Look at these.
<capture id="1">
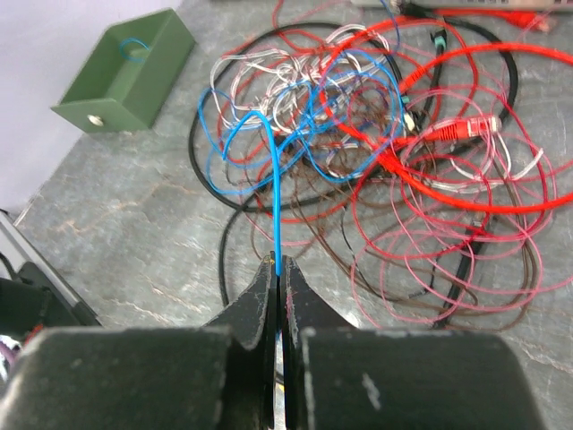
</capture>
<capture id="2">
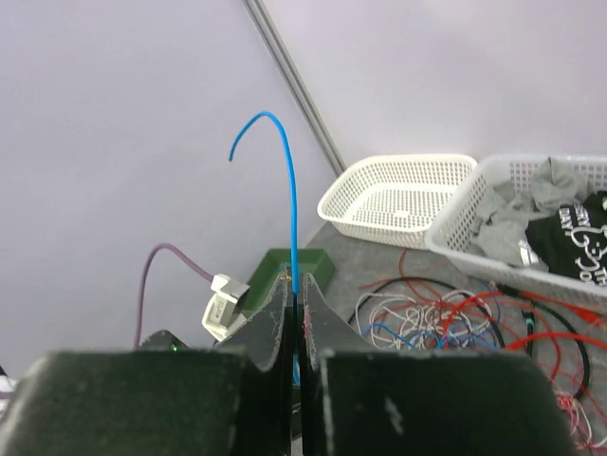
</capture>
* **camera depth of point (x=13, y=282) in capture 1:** 415 mm
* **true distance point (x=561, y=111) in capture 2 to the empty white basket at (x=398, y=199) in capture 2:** 393 mm
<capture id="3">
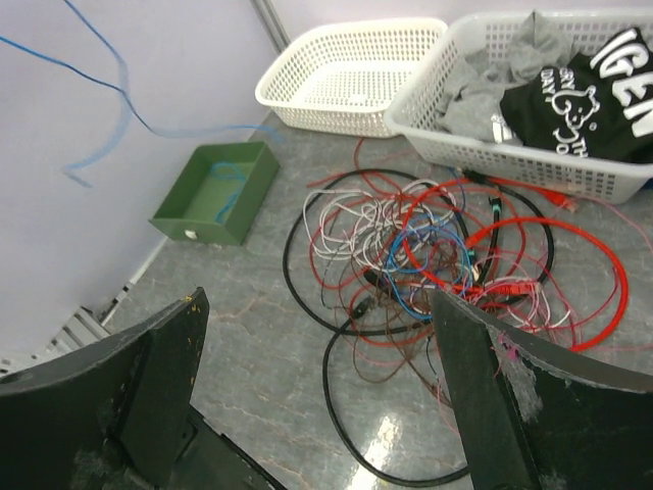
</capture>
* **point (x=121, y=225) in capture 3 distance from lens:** 787 mm
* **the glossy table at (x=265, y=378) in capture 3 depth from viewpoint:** 535 mm
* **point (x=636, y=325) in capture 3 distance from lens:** 405 mm
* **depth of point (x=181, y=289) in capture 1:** 371 mm
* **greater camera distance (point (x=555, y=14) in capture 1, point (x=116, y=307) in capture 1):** Point (x=116, y=307) in capture 1
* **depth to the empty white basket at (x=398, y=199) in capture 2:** 934 mm
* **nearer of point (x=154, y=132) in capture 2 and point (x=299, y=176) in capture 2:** Point (x=154, y=132) in capture 2
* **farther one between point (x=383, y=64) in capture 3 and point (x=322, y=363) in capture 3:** Point (x=383, y=64) in capture 3
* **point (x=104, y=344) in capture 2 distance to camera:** 771 mm
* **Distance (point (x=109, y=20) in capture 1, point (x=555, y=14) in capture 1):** 717 mm
